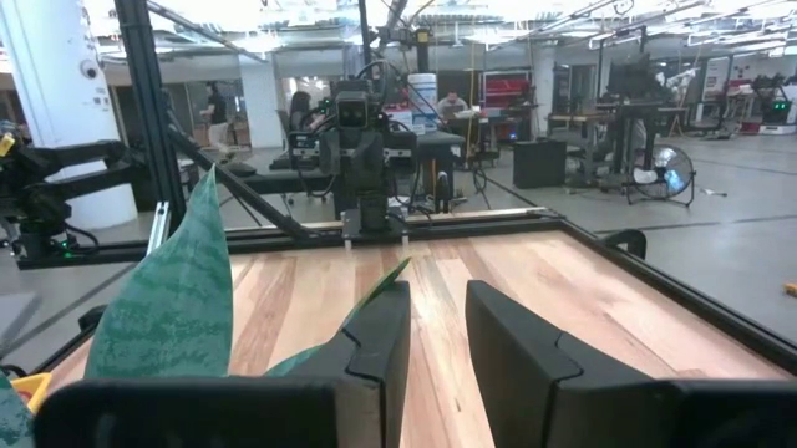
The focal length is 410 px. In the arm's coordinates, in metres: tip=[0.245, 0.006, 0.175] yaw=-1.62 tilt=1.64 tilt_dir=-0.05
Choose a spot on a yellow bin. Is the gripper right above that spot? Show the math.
Yellow bin: pixel (31, 385)
Going straight down, the gripper lands: below the picture
Gap right in the picture: about -0.303 m
Gap up in the picture: about 0.167 m
Picture right, in the arm's axes = (cos(yaw), sin(yaw)) = (cos(-1.62), sin(-1.62)) = (-0.049, -0.999)
Picture up, in the arm's axes = (-sin(yaw), cos(yaw)) = (0.999, -0.049)
Move = gap right * picture right + gap up * picture up = -0.303 * (-0.049, -0.999) + 0.167 * (0.999, -0.049) = (0.182, 0.295) m
Goal = tip + move = (0.245, 0.006) + (0.182, 0.295) = (0.427, 0.301) m
Distance to move = sqrt(0.182^2 + 0.295^2) = 0.347 m
Lined up (within 0.02 m)? 0.347 >= 0.02, so no
